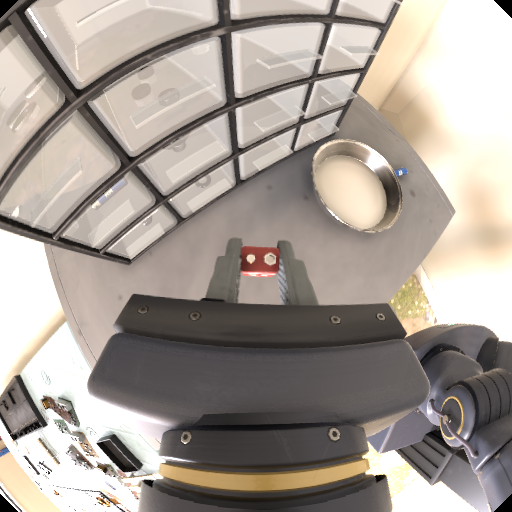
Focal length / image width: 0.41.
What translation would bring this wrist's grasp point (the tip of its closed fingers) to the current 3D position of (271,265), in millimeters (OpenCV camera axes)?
(8, 11, -24)

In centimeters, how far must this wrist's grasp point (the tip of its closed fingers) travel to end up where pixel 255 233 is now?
12.0

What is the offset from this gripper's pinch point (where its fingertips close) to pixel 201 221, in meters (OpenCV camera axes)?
(-0.078, -0.043, 0.118)

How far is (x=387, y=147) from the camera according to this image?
0.318 m

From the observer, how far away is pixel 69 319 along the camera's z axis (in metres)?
0.249

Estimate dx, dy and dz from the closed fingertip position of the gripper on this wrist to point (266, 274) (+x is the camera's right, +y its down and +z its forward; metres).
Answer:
(0.005, 0.018, -0.011)

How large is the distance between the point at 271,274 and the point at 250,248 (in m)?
0.026

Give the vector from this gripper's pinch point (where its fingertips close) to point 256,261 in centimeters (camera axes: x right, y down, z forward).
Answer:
(-0.2, 0.8, -2.4)

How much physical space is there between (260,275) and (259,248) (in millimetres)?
32

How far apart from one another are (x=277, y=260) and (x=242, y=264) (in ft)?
0.077

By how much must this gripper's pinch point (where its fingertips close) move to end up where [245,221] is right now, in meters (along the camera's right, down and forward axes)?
(-0.017, -0.042, 0.119)

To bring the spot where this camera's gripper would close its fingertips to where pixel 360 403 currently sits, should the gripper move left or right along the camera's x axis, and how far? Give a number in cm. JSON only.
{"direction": "right", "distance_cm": 2.5}

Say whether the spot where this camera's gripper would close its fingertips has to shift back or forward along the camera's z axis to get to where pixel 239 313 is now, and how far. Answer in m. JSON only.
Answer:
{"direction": "back", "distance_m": 0.091}

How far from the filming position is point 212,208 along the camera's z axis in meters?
0.285

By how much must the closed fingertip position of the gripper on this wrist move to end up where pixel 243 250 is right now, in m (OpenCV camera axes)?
(-0.011, 0.001, -0.023)

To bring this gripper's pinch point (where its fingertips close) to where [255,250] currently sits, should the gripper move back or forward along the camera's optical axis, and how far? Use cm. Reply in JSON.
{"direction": "back", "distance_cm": 2.2}

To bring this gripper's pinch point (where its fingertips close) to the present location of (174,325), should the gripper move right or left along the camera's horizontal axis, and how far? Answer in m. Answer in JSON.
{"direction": "left", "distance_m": 0.030}

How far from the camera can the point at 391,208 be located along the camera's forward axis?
0.884 ft

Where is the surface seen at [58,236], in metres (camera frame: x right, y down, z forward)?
(-0.169, -0.017, 0.123)

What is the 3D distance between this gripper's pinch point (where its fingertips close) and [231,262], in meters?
0.043
